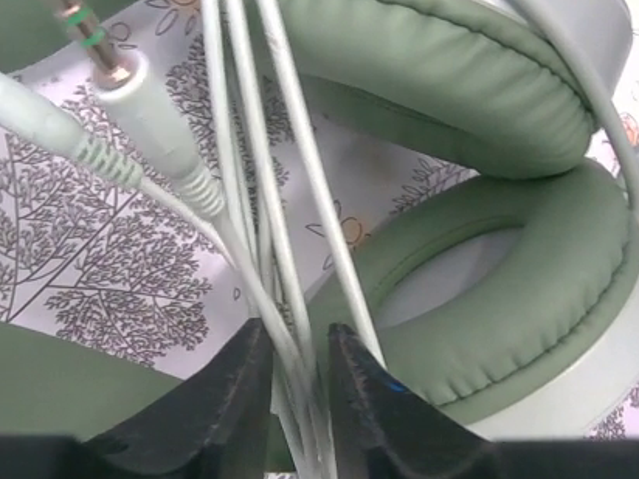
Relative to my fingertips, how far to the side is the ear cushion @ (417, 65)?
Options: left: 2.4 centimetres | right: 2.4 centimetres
right: 2.4 centimetres
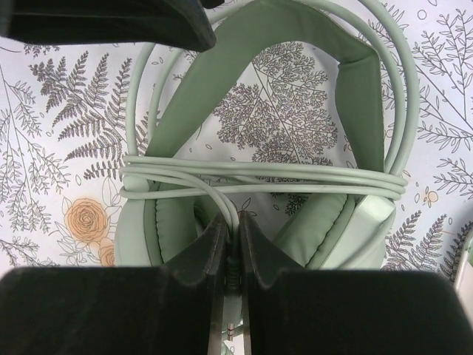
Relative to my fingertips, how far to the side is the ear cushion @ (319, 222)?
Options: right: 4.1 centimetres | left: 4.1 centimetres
right: 4.1 centimetres
